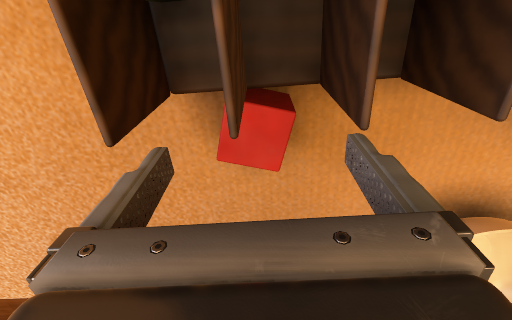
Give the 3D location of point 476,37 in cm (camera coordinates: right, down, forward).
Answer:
(9.6, -5.4, 11.2)

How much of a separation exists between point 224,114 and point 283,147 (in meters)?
0.049

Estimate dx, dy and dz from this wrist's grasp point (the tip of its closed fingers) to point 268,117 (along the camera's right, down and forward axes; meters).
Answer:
(0.008, -0.026, 0.014)

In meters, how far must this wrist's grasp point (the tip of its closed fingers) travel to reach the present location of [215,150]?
0.092

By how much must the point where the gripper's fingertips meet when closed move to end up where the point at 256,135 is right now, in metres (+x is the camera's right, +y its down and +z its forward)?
(0.000, -0.014, 0.021)

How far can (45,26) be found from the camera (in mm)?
197

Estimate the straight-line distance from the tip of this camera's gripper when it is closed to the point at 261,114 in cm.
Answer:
3.1

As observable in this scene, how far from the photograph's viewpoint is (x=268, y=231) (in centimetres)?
7.3

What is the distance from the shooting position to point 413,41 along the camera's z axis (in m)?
0.159

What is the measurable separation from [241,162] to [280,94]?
6.5cm

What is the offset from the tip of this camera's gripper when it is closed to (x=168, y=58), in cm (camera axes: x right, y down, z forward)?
(-6.0, -6.5, 1.0)

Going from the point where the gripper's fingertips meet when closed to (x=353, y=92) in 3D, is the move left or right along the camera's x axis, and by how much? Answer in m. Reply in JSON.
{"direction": "right", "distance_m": 0.042}

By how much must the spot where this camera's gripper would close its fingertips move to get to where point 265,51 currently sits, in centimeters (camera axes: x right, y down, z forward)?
(0.6, -6.9, 0.7)

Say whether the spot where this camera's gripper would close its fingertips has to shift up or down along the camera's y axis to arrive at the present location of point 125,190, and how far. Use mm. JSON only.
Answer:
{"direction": "down", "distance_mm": 18}

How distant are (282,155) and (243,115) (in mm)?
42

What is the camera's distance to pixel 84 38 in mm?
98

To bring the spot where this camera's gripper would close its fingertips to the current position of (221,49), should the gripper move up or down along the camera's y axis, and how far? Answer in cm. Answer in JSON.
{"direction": "up", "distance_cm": 3.6}

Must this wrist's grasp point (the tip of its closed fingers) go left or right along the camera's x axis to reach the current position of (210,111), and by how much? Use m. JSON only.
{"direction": "left", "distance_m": 0.041}

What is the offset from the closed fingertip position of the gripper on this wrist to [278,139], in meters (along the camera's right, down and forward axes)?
(0.016, -0.011, 0.022)

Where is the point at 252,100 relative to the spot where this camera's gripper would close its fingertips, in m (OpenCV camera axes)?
(-0.003, -0.038, 0.015)
